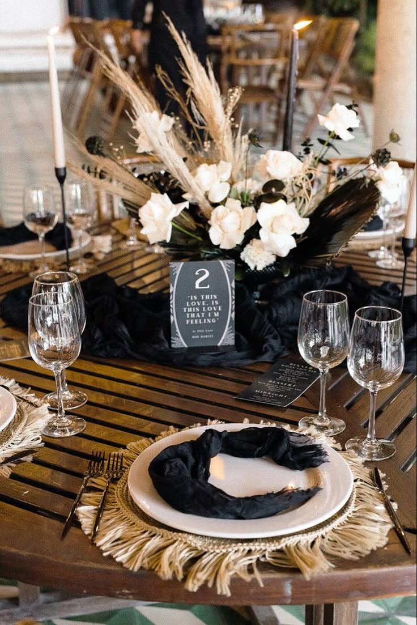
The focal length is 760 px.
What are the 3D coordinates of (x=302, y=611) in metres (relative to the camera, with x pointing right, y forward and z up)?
(0.23, 1.89, -0.74)

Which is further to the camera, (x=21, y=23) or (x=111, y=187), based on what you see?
(x=21, y=23)

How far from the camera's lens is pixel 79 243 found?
202 centimetres

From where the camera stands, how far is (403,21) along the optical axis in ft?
11.2

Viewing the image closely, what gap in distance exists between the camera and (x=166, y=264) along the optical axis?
6.63 ft

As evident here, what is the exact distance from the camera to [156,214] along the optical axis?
145cm

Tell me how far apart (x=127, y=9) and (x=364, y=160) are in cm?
977

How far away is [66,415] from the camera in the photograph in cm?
124

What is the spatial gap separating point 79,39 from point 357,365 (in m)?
6.94

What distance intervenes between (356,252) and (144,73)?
5.00m

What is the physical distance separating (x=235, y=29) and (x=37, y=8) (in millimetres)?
5673

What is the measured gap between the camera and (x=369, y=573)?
838 mm

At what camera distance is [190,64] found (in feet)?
4.95

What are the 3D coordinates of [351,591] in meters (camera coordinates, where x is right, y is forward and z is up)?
(0.16, 0.84, -0.31)

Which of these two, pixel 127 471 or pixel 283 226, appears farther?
pixel 283 226

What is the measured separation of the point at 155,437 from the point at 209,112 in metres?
0.72

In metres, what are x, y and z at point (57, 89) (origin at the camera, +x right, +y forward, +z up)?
(-0.32, 1.61, 0.47)

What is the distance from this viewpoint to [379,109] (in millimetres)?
3666

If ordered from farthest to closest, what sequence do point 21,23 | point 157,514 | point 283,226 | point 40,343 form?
point 21,23, point 283,226, point 40,343, point 157,514

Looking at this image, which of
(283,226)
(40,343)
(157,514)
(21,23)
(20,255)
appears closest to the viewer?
(157,514)

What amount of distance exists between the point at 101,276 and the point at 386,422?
2.75 feet

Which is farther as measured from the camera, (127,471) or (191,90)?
(191,90)

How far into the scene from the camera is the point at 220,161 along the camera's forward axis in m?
1.57
